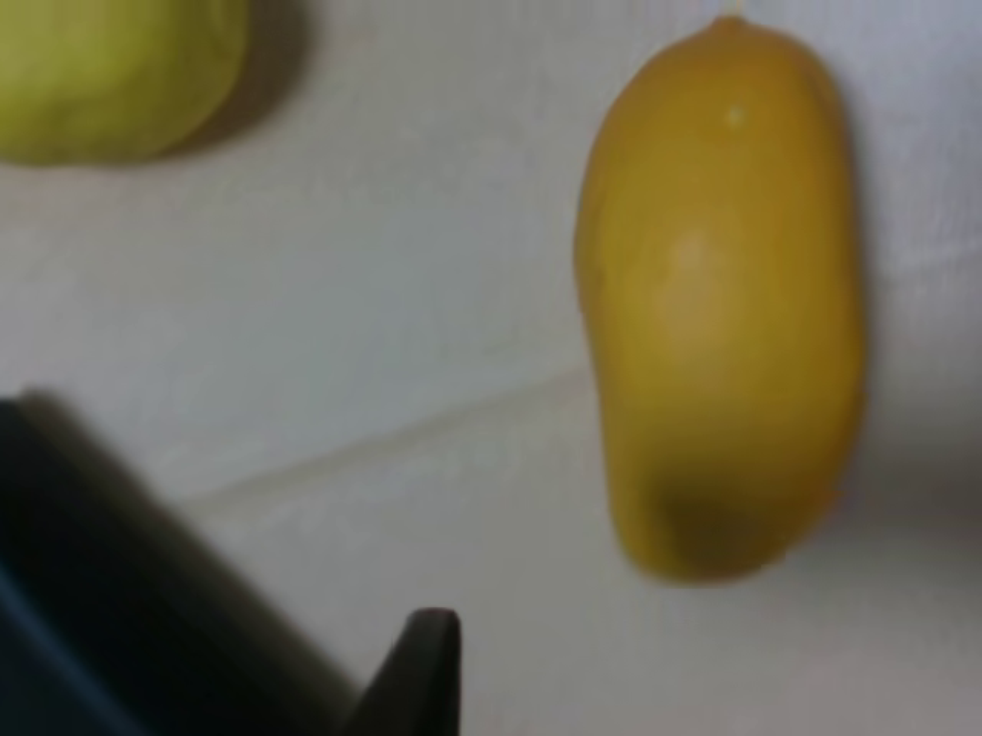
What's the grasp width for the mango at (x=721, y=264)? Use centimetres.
6
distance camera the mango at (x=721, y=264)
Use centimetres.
20
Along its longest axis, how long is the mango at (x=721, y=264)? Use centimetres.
13
